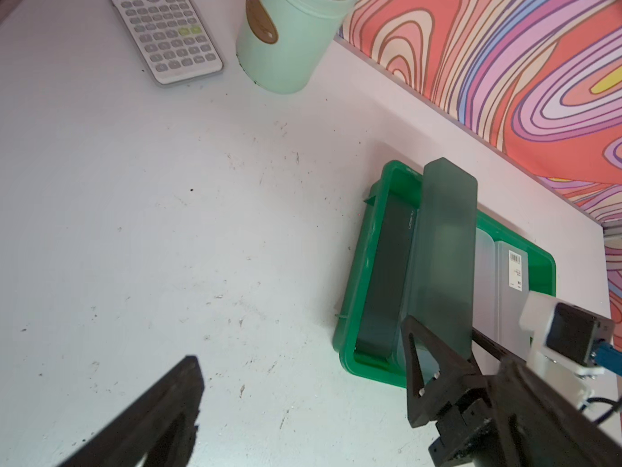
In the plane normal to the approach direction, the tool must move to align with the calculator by 21.7 cm to the left and 11.3 cm up.
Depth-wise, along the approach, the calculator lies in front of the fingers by 34.0 cm.
